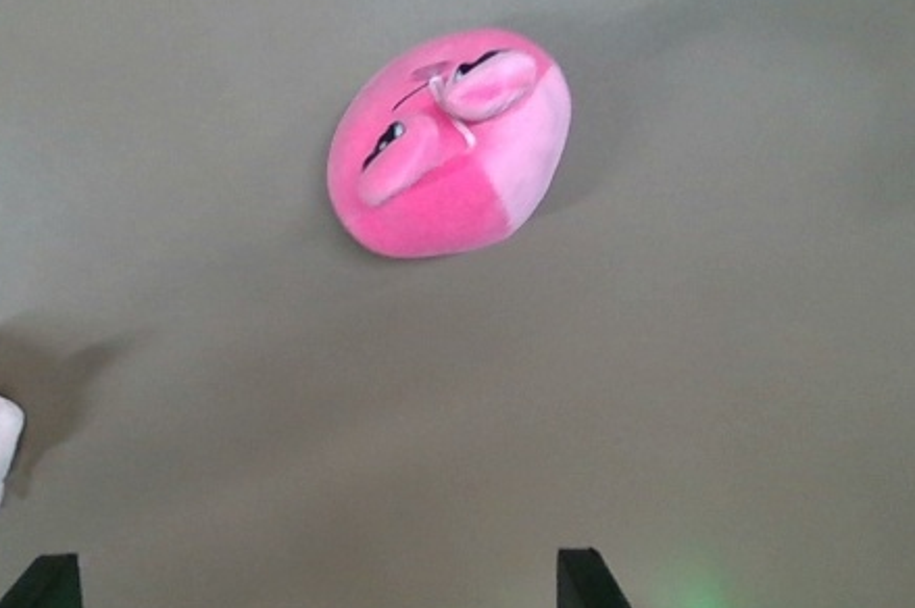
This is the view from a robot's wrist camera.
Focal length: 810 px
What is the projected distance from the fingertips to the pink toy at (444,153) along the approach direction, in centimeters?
Around 36.0 cm to go.
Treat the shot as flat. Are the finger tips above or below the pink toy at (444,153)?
In the shot, the finger tips are below the pink toy at (444,153).
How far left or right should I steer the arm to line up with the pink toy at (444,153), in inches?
Best guess: 2.3 in to the right.
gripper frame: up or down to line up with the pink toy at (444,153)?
The gripper should go up.
